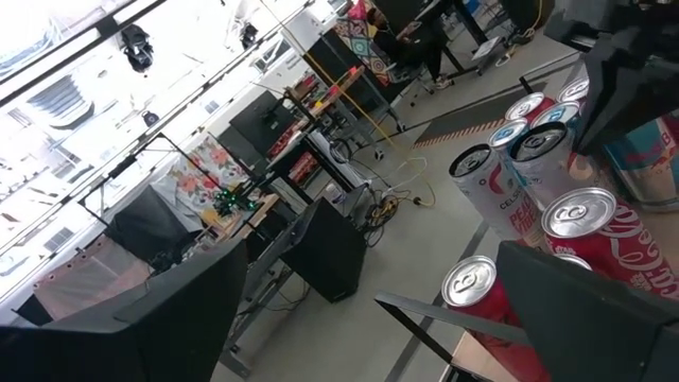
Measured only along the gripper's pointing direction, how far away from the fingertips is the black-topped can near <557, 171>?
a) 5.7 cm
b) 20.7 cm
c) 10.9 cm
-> b
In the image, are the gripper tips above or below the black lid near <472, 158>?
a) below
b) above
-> a
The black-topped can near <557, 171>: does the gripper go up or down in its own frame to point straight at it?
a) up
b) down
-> b
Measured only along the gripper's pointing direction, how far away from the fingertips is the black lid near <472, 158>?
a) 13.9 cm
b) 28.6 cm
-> b
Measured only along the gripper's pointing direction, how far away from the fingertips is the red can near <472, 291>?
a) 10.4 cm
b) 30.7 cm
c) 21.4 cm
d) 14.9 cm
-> d
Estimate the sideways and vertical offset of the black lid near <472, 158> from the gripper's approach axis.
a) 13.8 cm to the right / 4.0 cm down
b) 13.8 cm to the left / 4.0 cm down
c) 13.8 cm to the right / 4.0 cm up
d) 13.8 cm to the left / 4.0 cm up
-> a
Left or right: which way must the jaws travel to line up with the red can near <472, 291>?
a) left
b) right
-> b
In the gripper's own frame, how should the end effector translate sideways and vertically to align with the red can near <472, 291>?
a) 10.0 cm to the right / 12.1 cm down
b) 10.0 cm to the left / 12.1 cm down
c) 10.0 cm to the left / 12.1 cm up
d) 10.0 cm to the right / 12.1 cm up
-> a
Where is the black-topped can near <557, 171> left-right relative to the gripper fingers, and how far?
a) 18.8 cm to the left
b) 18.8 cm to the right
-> b
